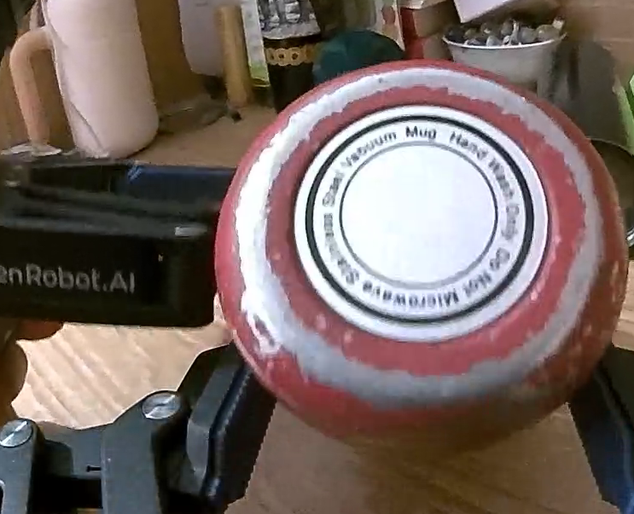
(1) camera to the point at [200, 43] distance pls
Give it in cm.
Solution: 51.1cm
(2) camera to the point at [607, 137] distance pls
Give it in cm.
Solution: 19.9cm
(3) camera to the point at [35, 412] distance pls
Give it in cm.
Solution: 20.1cm
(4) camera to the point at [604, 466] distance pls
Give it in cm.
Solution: 7.2cm
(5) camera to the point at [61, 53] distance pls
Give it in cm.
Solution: 36.8cm
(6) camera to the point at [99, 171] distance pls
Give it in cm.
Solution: 18.4cm
